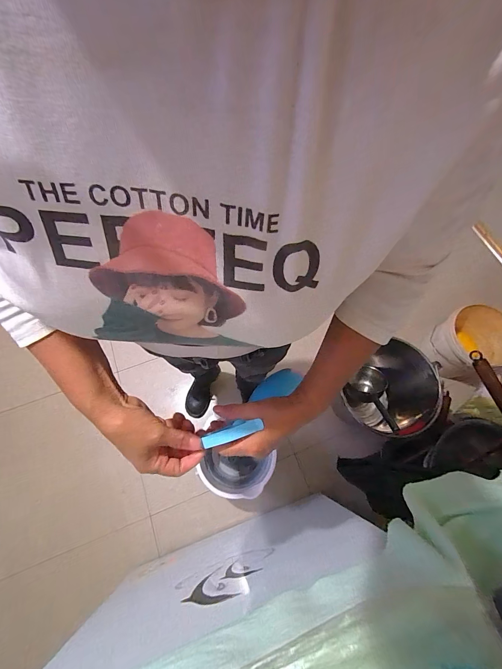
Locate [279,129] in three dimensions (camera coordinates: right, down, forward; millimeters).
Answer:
(13, -92, 130)

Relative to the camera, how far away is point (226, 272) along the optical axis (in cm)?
17.3

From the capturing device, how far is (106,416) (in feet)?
1.01

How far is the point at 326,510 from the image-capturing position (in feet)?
3.33

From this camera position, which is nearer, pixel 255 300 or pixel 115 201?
pixel 115 201

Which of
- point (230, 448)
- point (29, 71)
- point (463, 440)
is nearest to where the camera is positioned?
point (29, 71)

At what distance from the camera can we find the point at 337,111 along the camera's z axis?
12.7 cm

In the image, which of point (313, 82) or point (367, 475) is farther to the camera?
point (367, 475)

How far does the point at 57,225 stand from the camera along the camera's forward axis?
15.7 centimetres

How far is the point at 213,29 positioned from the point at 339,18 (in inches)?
1.88

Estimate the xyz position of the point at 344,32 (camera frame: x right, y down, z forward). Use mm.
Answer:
(36, -117, 111)

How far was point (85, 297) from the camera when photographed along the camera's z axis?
18.5cm

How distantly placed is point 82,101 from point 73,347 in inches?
9.67

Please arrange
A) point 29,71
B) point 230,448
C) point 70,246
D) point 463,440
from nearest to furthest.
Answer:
point 29,71 < point 70,246 < point 230,448 < point 463,440

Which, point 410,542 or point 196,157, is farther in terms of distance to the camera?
point 410,542

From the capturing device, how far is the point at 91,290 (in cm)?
18.2

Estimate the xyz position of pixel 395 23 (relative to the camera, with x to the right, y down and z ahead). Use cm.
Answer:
(5.5, -11.9, 11.0)

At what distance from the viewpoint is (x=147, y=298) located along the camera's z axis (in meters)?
0.19

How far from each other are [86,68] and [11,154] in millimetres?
56

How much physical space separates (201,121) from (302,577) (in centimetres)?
98.9

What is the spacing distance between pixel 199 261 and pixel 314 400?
0.22 meters

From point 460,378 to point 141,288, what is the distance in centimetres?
132.2

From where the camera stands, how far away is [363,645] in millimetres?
337
